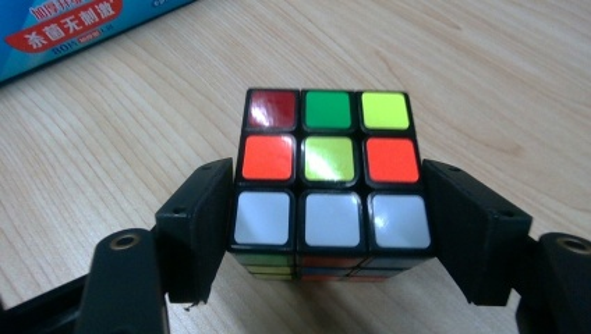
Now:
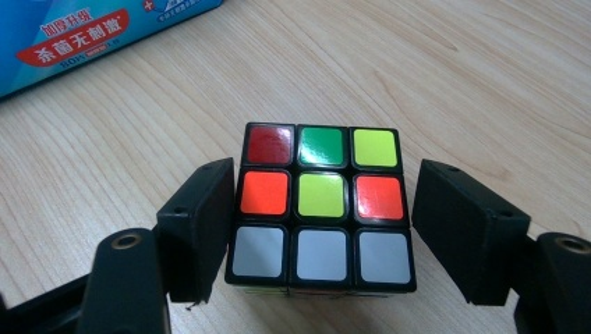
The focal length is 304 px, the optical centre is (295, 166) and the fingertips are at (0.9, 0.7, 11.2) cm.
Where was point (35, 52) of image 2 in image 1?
[25, 36]
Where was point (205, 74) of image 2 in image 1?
[202, 58]
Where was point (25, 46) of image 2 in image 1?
[15, 30]
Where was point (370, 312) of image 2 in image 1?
[383, 294]
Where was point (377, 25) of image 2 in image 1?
[377, 7]
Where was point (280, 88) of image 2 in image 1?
[280, 70]
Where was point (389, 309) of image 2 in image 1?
[403, 292]
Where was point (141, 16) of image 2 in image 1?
[135, 0]
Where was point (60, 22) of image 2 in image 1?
[51, 5]
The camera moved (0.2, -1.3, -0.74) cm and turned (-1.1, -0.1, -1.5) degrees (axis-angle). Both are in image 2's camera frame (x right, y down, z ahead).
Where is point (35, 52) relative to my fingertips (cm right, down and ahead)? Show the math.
Same point in image 1: (25, 36)
Lens distortion: small
Without the rotation = (25, 36) rotated by (1.1, 0.1, 1.5) degrees = (27, 22)
Disparity in y = 22 - 52 = -30 px
Pixels from centre = 22 - 166 = -144 px
Depth = (focal length * move down - pixels from centre * move ahead) / disparity = (304 * (-1.3) - (-144) * (-0.74)) / (-30) = (-395.2 - 106.56) / (-30) = -501.76 / (-30) = 16.7 cm
Right of the camera ≈ -14.4 cm
Down from the camera ≈ -6.4 cm
Offset = (right, down, depth) - fingertips = (-14.4, -6.4, 16.7) - (0.9, 0.7, 11.2) = (-15.3, -7.1, 5.5) cm
If I closed now, would that point be between the fingertips? no
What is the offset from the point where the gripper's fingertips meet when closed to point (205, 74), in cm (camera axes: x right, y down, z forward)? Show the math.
Same point in image 1: (202, 58)
Lens distortion: small
Without the rotation = (202, 58) rotated by (1.1, 0.1, 1.5) degrees = (205, 49)
Disparity in y = 49 - 74 = -25 px
Pixels from centre = 49 - 166 = -117 px
Depth = (focal length * move down - pixels from centre * move ahead) / disparity = (304 * (-1.3) - (-117) * (-0.74)) / (-25) = (-395.2 - 86.58) / (-25) = -481.78 / (-25) = 19.3 cm
Right of the camera = (x - centre x) * depth / focal length = (205 - 295) * 19.3 / 304 = -5.7 cm
Down from the camera = (y - centre y) * depth / focal length = (74 - 166) * 19.3 / 304 = -5.8 cm
Offset = (right, down, depth) - fingertips = (-5.7, -5.8, 19.3) - (0.9, 0.7, 11.2) = (-6.6, -6.5, 8.1) cm
If I closed now, would that point be between the fingertips? no
